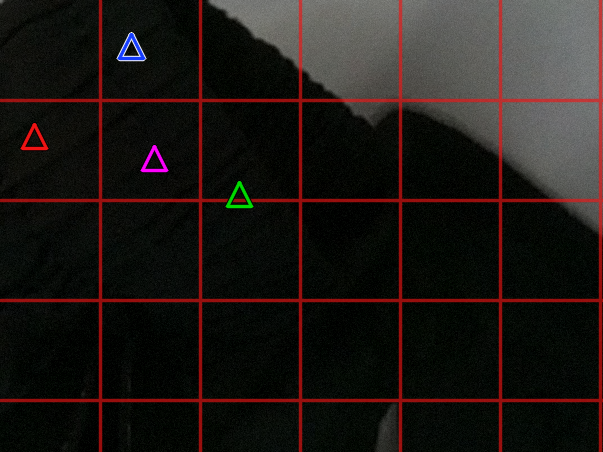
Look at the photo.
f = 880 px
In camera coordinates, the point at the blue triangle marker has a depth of 123 mm.
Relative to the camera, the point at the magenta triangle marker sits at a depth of 124 mm.
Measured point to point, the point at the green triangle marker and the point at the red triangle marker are 31 mm apart.
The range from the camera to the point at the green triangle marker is 127 mm.
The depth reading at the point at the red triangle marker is 123 mm.
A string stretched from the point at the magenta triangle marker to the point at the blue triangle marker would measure 16 mm.
